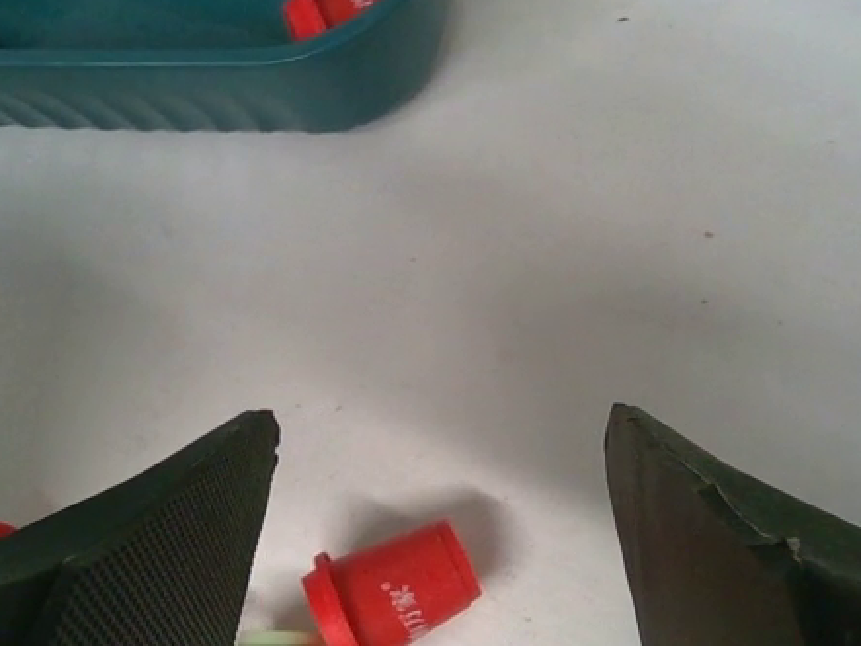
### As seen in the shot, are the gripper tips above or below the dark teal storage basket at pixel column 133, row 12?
below

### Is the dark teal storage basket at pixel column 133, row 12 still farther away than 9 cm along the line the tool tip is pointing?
yes

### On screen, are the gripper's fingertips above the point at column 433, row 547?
yes

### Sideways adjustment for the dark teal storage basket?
left 11.4 cm

